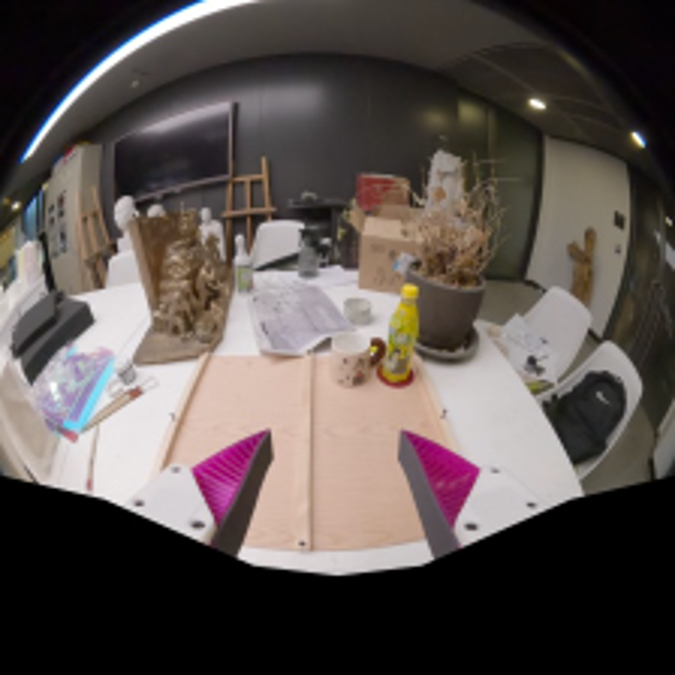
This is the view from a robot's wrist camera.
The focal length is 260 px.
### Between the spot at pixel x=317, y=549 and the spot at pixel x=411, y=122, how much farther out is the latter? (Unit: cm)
161.9 centimetres

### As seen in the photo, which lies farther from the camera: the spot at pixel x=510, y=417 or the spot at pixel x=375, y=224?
the spot at pixel x=375, y=224

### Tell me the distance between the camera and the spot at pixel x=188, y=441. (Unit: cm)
43.1 centimetres

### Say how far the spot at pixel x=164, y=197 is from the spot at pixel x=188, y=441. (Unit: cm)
276.5 centimetres

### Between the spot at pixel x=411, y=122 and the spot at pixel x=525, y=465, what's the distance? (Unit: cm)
291.1 centimetres

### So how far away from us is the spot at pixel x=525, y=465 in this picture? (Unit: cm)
38.9 centimetres

